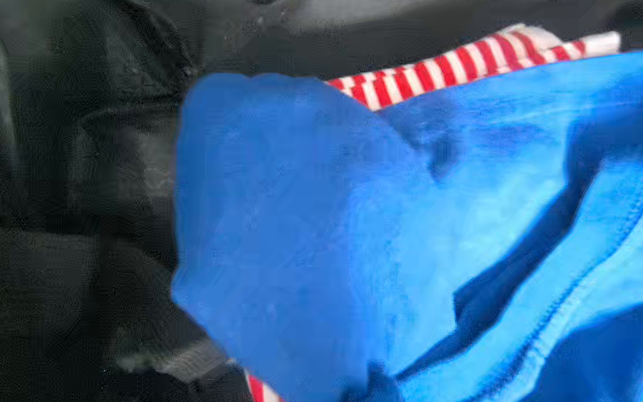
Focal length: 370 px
distance from camera to the spot at [601, 284]? Reply in plain English.
It's about 11.4cm away.
distance from camera to the spot at [230, 55]? Reply in plain English.
It's about 13.2cm away.
distance from camera to the spot at [598, 64]? Reply in plain English.
It's about 12.6cm away.
distance from camera to the spot at [518, 266]? Reply in plain English.
It's about 11.6cm away.
distance from camera to the spot at [520, 251]? Reply in plain English.
It's about 11.6cm away.
distance from camera to the spot at [368, 30]? Reply in plain English.
It's about 14.2cm away.
distance camera the spot at [553, 307]
Reply in plain English.
Looks like 11.4cm.
